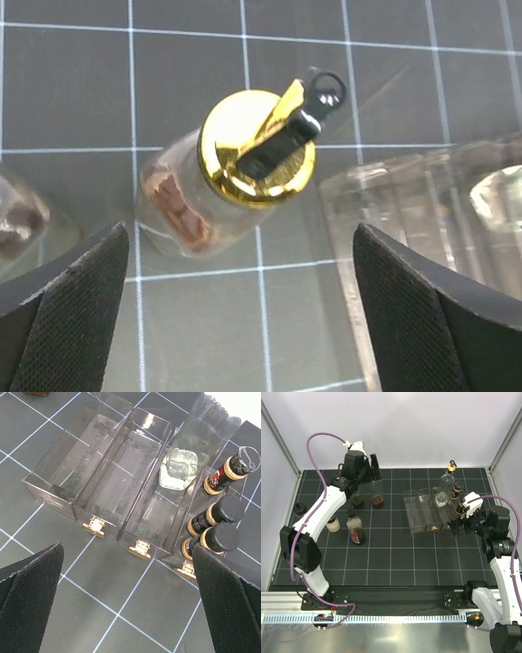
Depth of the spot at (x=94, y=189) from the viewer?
36.2 centimeters
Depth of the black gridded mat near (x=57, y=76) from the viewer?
36.5 centimeters
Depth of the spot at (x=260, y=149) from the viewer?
10.8 centimeters
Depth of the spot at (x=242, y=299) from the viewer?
38.7 centimeters
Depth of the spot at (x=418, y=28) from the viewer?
47.8 centimeters
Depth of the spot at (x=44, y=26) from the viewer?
36.6 centimeters
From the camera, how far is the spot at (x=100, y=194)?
36.4 centimeters
